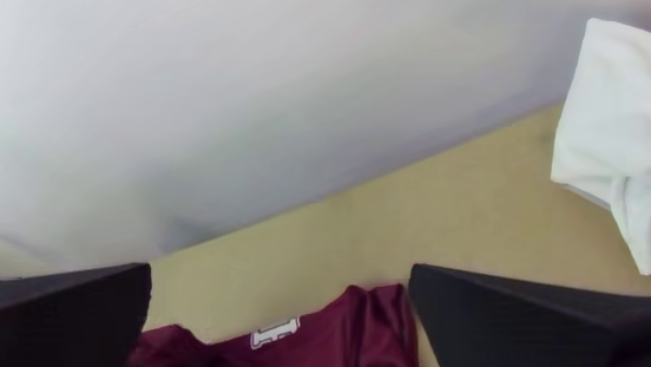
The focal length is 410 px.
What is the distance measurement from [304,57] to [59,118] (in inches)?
16.75

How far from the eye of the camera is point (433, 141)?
64.8 centimetres

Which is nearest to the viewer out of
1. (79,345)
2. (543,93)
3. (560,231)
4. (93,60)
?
(79,345)

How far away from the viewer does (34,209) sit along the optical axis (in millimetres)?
811

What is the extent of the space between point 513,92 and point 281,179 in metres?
0.428

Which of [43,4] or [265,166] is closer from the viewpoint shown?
[43,4]

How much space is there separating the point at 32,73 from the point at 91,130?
5.85 inches

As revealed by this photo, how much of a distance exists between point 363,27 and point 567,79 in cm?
32.8

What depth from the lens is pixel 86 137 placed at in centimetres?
61.2

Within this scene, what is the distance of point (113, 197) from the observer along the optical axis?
0.778 meters

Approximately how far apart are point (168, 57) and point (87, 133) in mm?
245

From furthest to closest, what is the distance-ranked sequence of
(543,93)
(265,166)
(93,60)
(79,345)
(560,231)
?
(265,166), (543,93), (93,60), (560,231), (79,345)

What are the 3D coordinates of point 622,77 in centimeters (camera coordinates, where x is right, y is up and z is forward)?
(28.2, 9.5, 29.7)

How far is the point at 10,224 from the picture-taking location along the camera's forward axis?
87.6 cm

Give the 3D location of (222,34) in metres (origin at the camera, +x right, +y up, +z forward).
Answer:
(-0.125, 0.184, 0.466)

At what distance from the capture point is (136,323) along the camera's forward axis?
0.088m

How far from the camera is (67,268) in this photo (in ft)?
3.712

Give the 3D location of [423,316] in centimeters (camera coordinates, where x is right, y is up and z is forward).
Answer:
(2.7, -3.5, 10.2)

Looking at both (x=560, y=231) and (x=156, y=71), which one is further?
(x=156, y=71)

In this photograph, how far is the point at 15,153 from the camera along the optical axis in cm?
63.0

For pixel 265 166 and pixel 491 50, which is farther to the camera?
pixel 265 166

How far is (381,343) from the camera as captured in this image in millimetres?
443

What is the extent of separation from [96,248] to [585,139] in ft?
3.692
